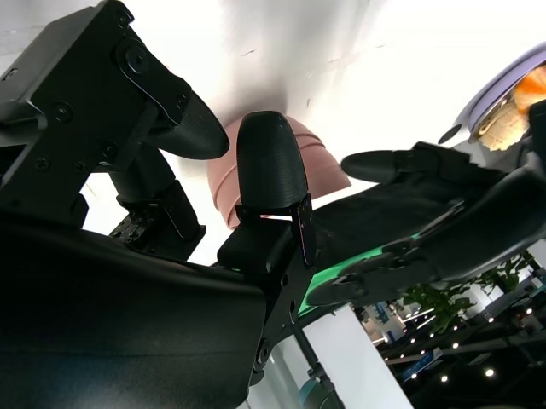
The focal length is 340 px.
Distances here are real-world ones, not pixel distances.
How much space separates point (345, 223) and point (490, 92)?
0.441 metres

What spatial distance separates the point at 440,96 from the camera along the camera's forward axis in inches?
21.16

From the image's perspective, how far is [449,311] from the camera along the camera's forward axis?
3729mm

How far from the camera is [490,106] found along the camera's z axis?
59.6 cm

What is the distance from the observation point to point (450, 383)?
4.954m

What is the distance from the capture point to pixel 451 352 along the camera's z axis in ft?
16.524

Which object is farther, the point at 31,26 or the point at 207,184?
the point at 207,184

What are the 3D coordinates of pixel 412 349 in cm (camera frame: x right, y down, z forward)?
(222.3, 231.8, 540.9)

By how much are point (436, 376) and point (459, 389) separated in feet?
1.230

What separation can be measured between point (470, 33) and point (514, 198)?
0.322 metres

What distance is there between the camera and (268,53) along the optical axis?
275mm

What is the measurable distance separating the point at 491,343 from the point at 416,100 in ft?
18.142

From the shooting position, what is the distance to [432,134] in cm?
66.7

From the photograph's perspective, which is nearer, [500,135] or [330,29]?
[330,29]

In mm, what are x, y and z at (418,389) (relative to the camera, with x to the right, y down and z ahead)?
(2235, 2859, 5196)

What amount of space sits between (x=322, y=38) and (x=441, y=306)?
4.131m

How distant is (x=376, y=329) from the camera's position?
5.327 meters

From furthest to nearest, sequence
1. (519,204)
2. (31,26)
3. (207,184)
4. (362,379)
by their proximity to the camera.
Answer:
(362,379) > (207,184) > (519,204) > (31,26)

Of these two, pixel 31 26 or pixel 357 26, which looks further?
pixel 357 26

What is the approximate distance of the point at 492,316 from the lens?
4794 mm

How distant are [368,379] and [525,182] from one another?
189.6cm

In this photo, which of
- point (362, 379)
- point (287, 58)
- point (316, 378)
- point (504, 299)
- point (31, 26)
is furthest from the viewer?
point (504, 299)

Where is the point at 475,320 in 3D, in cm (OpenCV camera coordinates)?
(299.0, 170.2, 496.9)
